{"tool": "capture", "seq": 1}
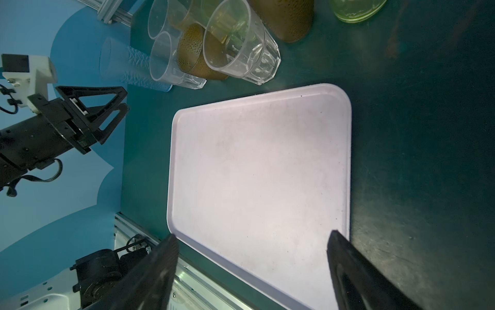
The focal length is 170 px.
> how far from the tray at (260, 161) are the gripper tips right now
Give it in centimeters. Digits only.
18.4
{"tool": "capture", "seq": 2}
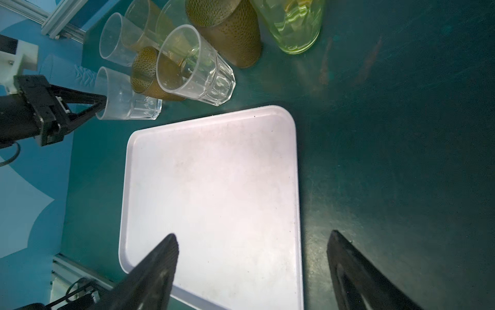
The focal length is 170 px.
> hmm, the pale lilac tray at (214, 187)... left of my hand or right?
left
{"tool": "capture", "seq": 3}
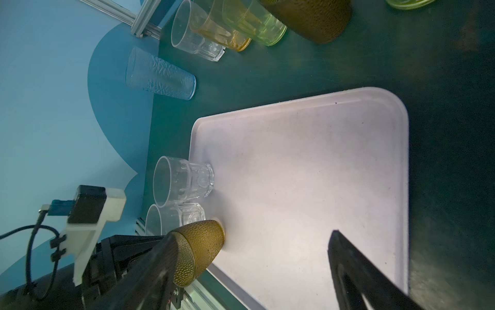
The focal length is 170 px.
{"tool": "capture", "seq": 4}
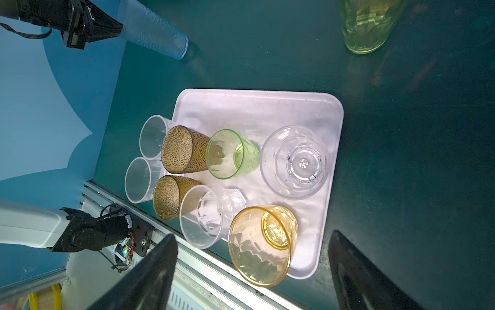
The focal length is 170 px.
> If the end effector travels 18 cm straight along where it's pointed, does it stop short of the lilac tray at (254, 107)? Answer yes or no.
yes
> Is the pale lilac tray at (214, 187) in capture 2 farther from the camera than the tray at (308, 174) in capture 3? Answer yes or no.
yes
